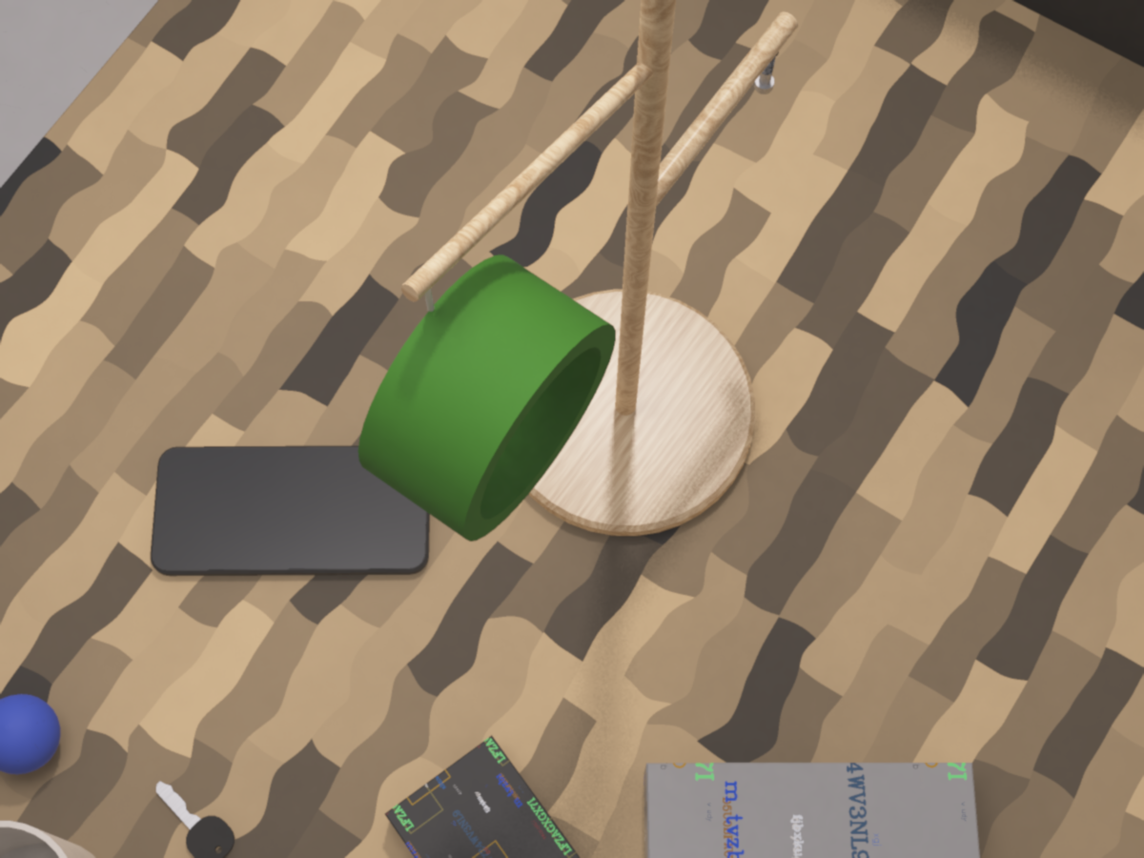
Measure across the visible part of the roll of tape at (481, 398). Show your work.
Real size: about 9.3 cm
Opposite edges: (413, 501), (555, 288)
Size in pixels = sqrt((555 - 413)^2 + (501 - 288)^2) = 256 px
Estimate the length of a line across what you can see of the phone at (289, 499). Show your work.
Real size: about 7.7 cm
Opposite edges: (289, 446), (290, 575)
Size in pixels = sqrt((290 - 289)^2 + (575 - 446)^2) = 129 px
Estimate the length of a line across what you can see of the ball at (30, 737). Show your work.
Real size: about 4.0 cm
Opposite edges: (30, 695), (30, 771)
Size in pixels = 771 - 695 = 76 px
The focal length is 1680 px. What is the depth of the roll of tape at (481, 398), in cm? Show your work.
Distance from the camera = focal length * real size / size in pixels = 1680 * 9.3 / 256 = 61.0 cm
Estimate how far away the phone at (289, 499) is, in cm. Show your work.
Distance from the camera = focal length * real size / size in pixels = 1680 * 7.7 / 129 = 100.3 cm
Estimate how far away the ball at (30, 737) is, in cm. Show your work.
Distance from the camera = focal length * real size / size in pixels = 1680 * 4.0 / 76 = 88.4 cm
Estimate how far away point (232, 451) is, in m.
0.983
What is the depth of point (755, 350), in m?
1.014
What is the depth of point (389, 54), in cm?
108.5
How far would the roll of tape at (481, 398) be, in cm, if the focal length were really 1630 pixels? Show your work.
Distance from the camera = focal length * real size / size in pixels = 1630 * 9.3 / 256 = 59.2 cm
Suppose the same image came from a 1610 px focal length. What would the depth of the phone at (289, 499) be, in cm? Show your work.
Distance from the camera = focal length * real size / size in pixels = 1610 * 7.7 / 129 = 96.1 cm
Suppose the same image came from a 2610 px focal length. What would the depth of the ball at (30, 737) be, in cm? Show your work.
Distance from the camera = focal length * real size / size in pixels = 2610 * 4.0 / 76 = 137.4 cm
